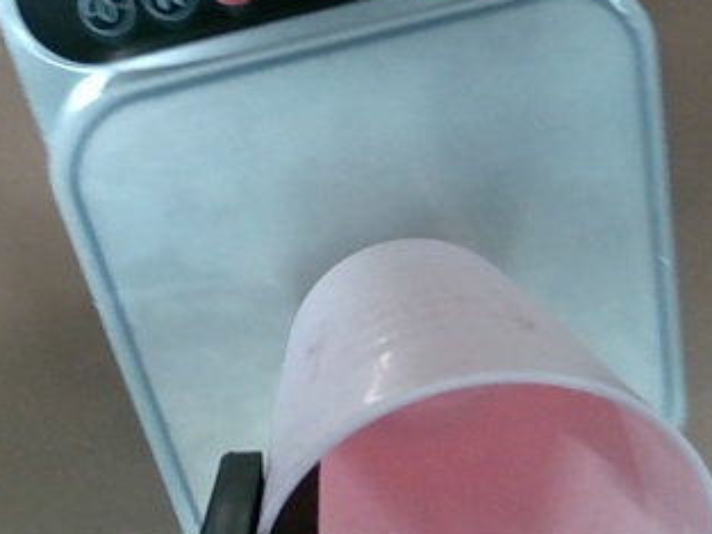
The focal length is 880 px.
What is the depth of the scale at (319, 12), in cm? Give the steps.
True size ≈ 14.4 cm
Edges: (56, 193), (655, 59)
Size in the image = √((655 - 56)² + (193 - 59)²) = 614 px
Depth = focal length · true size / size in the image = 880 · 14.4 / 614 = 20.6 cm
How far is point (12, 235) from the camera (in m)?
0.239
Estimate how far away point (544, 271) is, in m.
0.227
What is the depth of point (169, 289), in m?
0.216
